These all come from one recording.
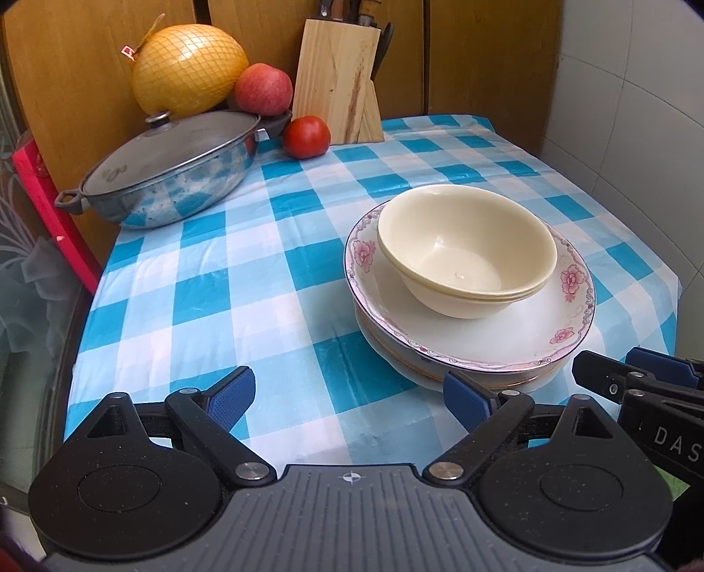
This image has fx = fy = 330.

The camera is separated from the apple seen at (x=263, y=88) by thirty-five centimetres.
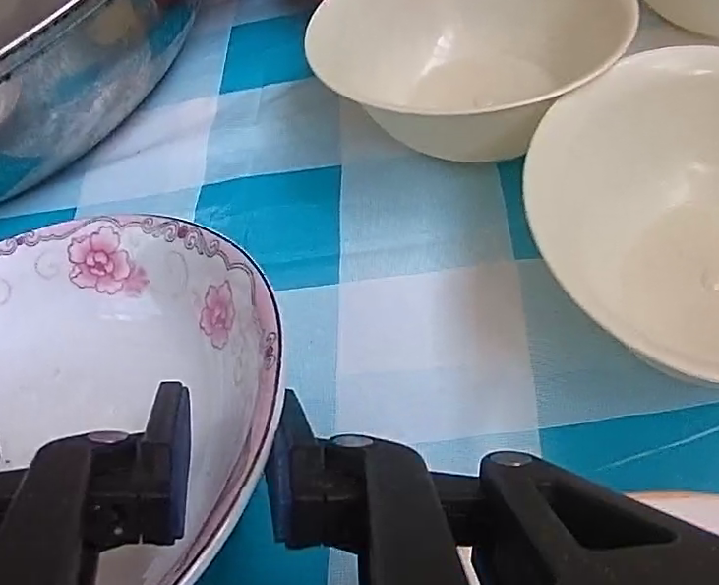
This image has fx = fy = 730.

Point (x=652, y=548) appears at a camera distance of seven centimetres.
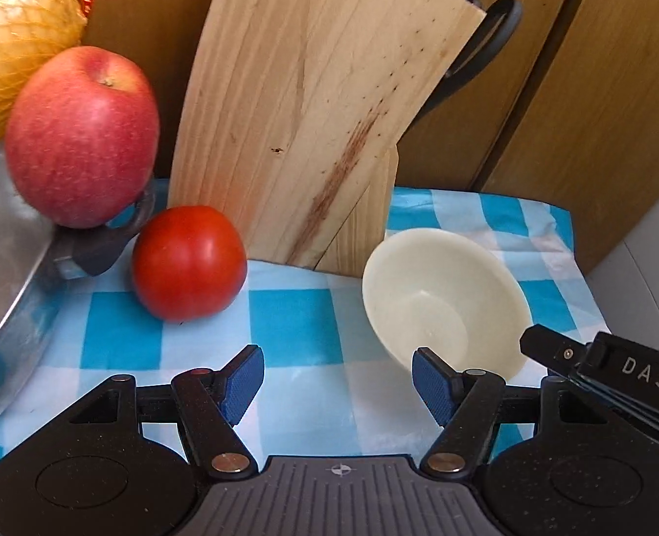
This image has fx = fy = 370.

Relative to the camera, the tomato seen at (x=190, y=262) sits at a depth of eighteen centimetres.
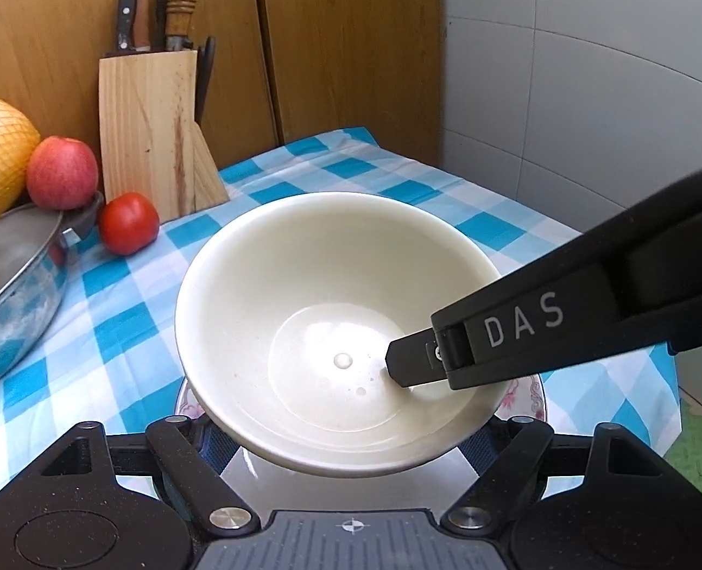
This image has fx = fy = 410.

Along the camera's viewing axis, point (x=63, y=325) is thirty-one centimetres out.
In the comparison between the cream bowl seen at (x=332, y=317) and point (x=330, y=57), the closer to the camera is the cream bowl seen at (x=332, y=317).
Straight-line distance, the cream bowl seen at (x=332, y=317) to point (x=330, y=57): fifty-four centimetres.
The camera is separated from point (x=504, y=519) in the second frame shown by eight centimetres.
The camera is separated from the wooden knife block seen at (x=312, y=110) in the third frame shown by sixteen centimetres.
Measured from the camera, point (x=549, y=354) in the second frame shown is twenty centimetres away.
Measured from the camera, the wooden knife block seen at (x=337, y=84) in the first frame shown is forty-one centimetres away.
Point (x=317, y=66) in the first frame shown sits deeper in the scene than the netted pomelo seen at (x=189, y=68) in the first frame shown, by ten centimetres.
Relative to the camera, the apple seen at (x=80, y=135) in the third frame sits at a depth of eleven centimetres.
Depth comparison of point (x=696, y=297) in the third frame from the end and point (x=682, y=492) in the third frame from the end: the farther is point (x=696, y=297) in the third frame from the end.
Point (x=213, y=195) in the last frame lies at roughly forty-six centimetres from the camera.
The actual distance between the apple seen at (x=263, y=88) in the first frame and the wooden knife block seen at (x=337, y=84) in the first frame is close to twelve centimetres.
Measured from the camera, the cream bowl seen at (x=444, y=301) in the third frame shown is twenty-five centimetres away.
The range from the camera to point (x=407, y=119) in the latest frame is seventy-two centimetres.
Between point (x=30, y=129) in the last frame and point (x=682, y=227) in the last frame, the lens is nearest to point (x=682, y=227) in the last frame.
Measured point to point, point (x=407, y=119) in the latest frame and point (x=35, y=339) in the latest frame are sixty-nine centimetres apart.
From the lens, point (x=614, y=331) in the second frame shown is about sixteen centimetres away.
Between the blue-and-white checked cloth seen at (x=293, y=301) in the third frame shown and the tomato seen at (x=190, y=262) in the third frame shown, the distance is eight centimetres.
